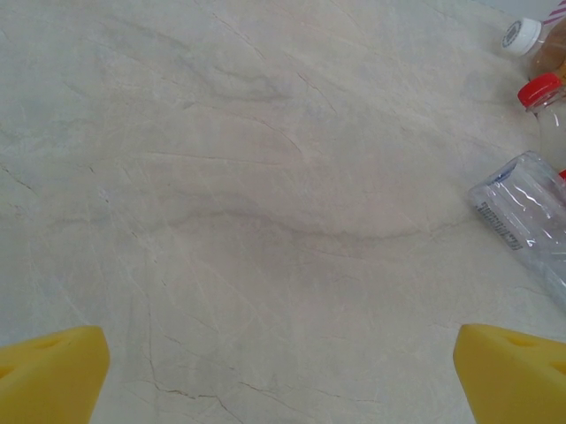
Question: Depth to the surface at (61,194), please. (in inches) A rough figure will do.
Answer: 9 inches

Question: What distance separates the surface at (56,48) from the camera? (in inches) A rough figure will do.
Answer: 11 inches

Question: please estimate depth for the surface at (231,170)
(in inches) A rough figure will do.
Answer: 10 inches

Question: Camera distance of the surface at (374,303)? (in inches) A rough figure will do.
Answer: 9 inches

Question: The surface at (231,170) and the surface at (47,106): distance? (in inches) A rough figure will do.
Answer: 6 inches

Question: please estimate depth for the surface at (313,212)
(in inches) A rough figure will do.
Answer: 10 inches

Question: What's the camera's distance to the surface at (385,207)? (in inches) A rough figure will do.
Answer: 11 inches

